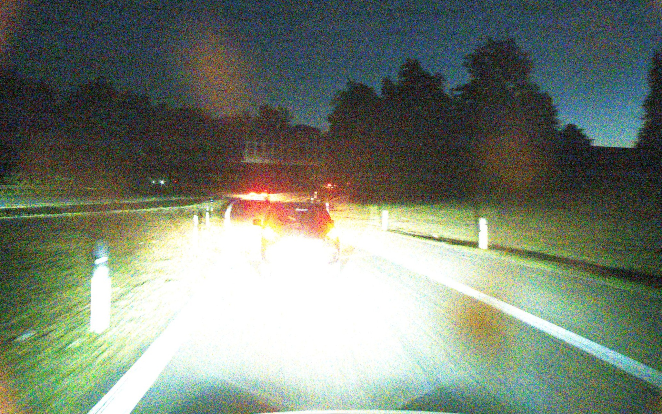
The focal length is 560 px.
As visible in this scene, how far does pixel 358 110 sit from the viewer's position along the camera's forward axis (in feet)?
201

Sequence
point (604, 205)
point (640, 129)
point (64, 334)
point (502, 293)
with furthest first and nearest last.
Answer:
point (640, 129) > point (604, 205) > point (502, 293) > point (64, 334)

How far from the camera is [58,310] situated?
797 centimetres

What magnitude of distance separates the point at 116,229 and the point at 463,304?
20778 mm

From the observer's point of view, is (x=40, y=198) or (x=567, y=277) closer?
(x=567, y=277)

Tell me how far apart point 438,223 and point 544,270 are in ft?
67.1

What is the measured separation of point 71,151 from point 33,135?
5.06m

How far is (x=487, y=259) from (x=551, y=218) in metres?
16.2

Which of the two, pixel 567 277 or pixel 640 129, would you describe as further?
pixel 640 129

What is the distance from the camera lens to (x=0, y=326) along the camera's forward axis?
6934 millimetres

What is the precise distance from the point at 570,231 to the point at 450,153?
85.7 feet

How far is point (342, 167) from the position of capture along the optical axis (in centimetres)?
5741

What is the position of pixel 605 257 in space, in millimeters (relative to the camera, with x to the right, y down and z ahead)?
(8523, 1608, 17601)

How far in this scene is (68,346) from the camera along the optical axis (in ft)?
20.0

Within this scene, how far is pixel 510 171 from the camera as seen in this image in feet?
154

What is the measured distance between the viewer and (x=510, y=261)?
1452 cm

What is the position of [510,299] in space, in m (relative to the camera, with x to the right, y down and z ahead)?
(2.76, 1.44, 8.80)

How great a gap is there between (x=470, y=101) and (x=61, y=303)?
4418 cm

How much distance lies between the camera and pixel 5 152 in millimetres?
77042

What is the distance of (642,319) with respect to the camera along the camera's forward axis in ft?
24.0

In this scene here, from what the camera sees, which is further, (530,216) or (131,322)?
(530,216)

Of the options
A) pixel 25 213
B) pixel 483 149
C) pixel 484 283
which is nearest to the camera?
pixel 484 283

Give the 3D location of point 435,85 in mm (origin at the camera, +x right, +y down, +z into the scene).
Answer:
(10208, -11619, 57390)
